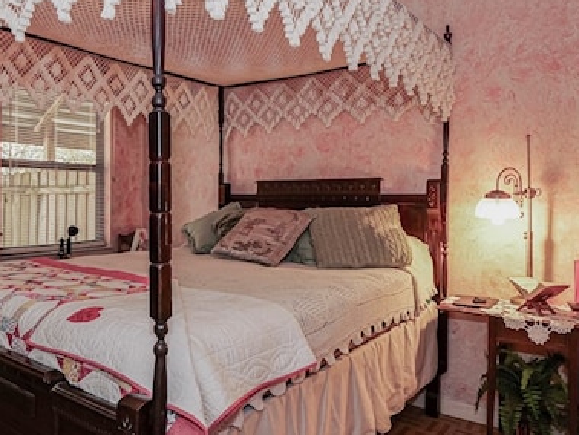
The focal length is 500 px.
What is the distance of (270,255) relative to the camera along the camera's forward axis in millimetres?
3036

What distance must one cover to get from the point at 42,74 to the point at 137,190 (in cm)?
174

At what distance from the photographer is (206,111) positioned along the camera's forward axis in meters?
3.96

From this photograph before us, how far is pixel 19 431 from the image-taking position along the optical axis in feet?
5.22

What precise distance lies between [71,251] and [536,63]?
11.0 feet

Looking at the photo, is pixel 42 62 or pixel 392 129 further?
pixel 392 129

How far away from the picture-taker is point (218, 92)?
4071mm

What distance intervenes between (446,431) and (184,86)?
9.11 feet

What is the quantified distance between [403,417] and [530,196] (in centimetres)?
148

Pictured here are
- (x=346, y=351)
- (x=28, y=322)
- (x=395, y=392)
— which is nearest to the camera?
(x=28, y=322)

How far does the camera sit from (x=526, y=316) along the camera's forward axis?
104 inches

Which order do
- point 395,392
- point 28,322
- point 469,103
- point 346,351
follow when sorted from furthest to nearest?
point 469,103
point 395,392
point 346,351
point 28,322

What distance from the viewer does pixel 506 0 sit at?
305cm

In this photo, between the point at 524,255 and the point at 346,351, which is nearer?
the point at 346,351

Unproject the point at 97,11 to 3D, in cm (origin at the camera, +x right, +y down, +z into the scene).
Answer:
(-90, -96, 218)

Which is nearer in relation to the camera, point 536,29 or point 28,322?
point 28,322

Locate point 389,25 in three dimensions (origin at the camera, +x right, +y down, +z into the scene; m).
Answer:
(0.42, -0.83, 2.20)

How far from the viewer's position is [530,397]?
2.69m

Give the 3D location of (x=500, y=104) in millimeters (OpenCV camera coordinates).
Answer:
(1206, -668, 3094)

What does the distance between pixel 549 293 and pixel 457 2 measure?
178 centimetres

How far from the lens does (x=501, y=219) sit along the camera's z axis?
2845 mm

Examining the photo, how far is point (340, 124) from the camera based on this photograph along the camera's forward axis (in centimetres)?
367

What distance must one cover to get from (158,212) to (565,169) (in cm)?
250
